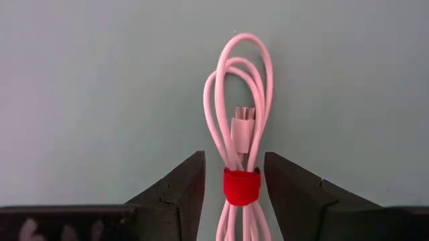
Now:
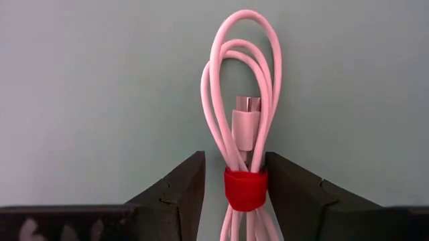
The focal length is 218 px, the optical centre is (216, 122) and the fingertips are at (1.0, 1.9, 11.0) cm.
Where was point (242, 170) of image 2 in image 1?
[240, 170]
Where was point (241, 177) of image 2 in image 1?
[238, 176]
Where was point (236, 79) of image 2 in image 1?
[233, 90]
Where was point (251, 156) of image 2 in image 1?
[247, 158]
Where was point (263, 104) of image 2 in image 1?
[257, 113]
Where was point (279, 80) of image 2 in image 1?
[271, 91]
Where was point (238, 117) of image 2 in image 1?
[237, 124]
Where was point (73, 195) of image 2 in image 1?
[78, 194]
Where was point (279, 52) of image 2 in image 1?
[272, 70]
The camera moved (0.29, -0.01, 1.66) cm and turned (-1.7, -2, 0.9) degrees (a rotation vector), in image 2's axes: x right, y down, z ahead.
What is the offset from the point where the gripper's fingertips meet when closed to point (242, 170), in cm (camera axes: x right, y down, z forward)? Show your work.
Match in image 1: (240, 170)
Lens distortion: small
Without the rotation = (240, 170) rotated by (1.7, 2, -0.9) degrees = (248, 163)
Parallax in y = 163 - 170 = -7 px, too small to triangulate
Depth: about 9.9 cm
Right of the camera = (x - centre x) * depth / focal length = (242 - 216) * 9.9 / 218 = 1.2 cm
Down from the camera = (y - centre y) * depth / focal length = (170 - 122) * 9.9 / 218 = 2.2 cm
Offset = (right, down, depth) - fingertips = (1.2, 2.2, 9.9) - (1.0, 1.9, 11.0) = (0.2, 0.3, -1.1) cm
Between the fingers? yes
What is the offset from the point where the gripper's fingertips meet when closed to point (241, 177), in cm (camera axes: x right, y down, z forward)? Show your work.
Match in image 1: (238, 176)
Lens distortion: small
Without the rotation = (238, 176) rotated by (1.7, 2, -0.9) degrees = (246, 169)
Parallax in y = 169 - 177 = -8 px, too small to triangulate
Depth: about 9.4 cm
Right of the camera = (x - centre x) * depth / focal length = (241 - 216) * 9.4 / 218 = 1.1 cm
Down from the camera = (y - centre y) * depth / focal length = (177 - 122) * 9.4 / 218 = 2.4 cm
Offset = (right, down, depth) - fingertips = (1.1, 2.4, 9.4) - (1.0, 1.9, 11.0) = (0.1, 0.5, -1.6) cm
Between the fingers? yes
